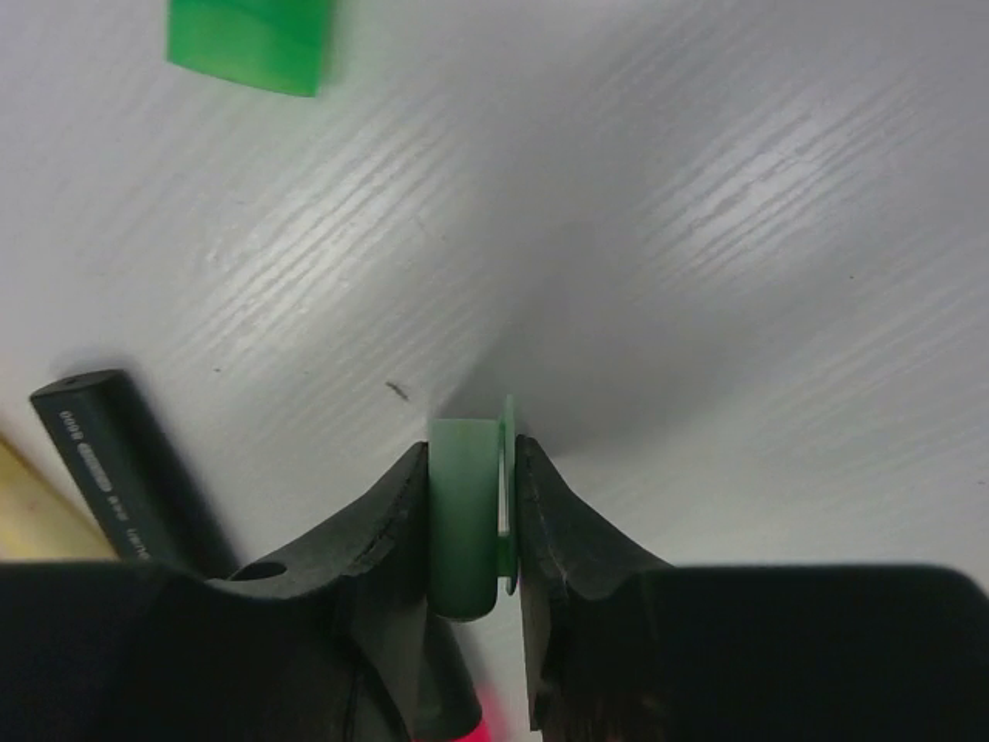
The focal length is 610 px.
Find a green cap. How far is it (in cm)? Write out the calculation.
Location: (249, 42)
Endpoints: (167, 47), (322, 47)
Size in pixels = 322 − 167 = 155 px
True size ≈ 2.7 cm
Distance from the camera = focal length × true size / size in pixels = 610 × 2.7 / 155 = 10.6 cm
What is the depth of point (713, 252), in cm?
12.5
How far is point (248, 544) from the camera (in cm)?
17.6
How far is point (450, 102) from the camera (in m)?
0.116
